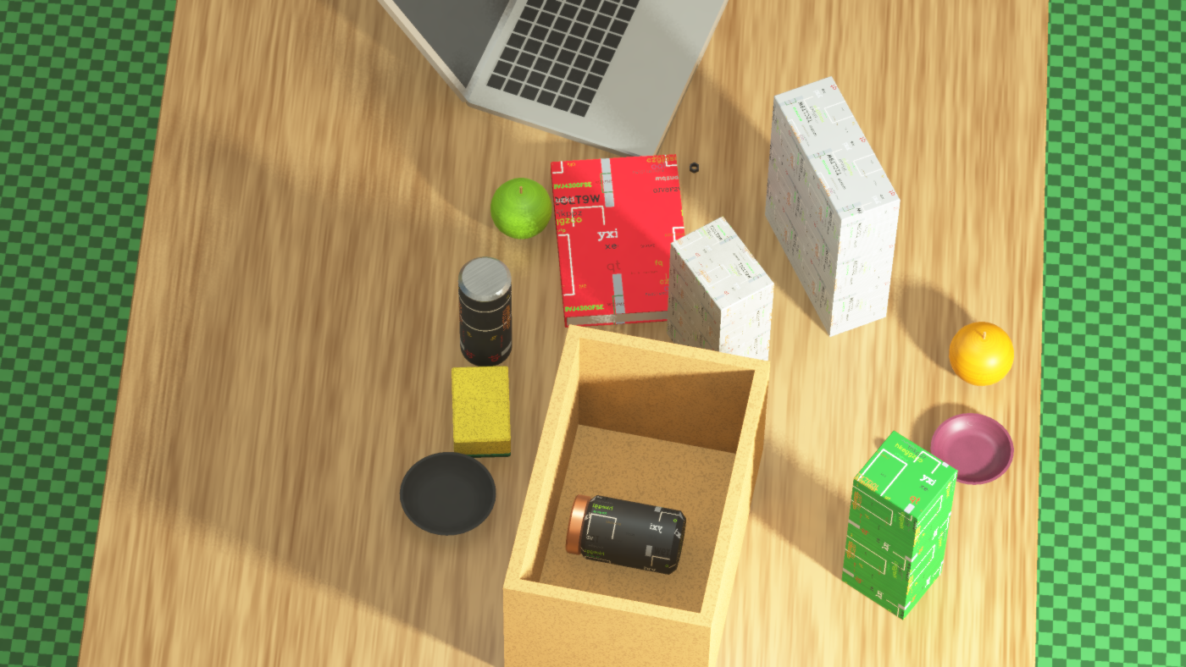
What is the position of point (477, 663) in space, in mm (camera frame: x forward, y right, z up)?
(4318, -113, -322)

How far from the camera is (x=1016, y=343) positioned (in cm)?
451.7

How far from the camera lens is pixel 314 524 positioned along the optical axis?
14.430ft

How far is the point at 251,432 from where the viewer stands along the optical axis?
445.4cm

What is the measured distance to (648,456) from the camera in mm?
4439

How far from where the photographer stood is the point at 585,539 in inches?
170.45

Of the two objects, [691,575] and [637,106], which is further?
[637,106]

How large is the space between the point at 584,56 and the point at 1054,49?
119.5cm

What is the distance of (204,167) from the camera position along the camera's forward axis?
15.167 ft

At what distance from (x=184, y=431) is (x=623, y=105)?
0.59 m

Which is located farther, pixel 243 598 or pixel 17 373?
pixel 17 373

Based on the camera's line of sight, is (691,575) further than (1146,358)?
No

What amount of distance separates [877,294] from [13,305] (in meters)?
1.43

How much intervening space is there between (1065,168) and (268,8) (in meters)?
1.30

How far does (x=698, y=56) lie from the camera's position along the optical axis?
468.9 centimetres

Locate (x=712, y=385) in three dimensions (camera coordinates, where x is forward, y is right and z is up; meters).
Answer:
(4.340, 0.117, -0.051)

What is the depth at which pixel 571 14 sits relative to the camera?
4714 millimetres
